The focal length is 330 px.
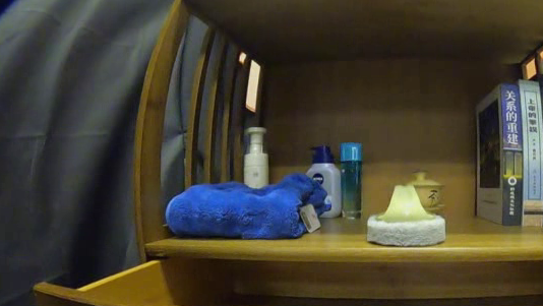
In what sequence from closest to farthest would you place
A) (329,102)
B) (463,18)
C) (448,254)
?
(448,254)
(463,18)
(329,102)

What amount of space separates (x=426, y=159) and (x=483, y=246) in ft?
1.351

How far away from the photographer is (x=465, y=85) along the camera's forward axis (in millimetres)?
631

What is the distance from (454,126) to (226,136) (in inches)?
17.80

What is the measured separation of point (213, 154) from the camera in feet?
1.846

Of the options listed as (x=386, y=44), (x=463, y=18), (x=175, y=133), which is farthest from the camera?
(x=175, y=133)

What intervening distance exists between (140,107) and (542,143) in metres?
0.566

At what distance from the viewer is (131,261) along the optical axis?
1026 millimetres

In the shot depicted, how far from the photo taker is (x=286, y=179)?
1.482ft

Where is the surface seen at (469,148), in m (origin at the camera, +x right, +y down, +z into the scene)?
(0.397, -0.028, 0.604)

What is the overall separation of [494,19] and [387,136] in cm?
35.2

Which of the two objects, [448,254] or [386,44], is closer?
[448,254]

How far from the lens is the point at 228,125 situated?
610 mm

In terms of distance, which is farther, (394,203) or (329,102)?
(329,102)

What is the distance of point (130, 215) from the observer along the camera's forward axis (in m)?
1.071

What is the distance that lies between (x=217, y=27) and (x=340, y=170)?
40.6 cm

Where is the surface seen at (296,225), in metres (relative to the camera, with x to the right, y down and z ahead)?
(0.027, 0.091, 0.362)

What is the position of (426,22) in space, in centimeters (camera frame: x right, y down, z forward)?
(23.9, -28.7, 51.9)

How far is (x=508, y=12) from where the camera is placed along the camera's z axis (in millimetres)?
409

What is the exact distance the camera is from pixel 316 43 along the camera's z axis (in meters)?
0.661

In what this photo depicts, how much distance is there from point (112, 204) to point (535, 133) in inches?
44.46

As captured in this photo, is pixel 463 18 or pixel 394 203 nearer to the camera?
pixel 394 203

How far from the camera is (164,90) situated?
430mm
